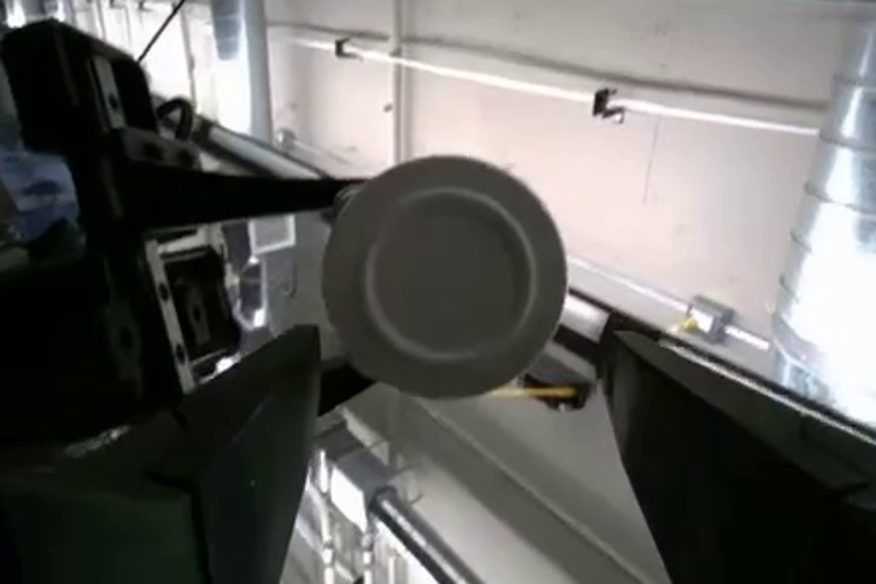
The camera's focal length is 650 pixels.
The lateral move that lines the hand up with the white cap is 0.4 cm to the left.
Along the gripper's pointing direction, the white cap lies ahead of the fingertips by 0.9 cm.
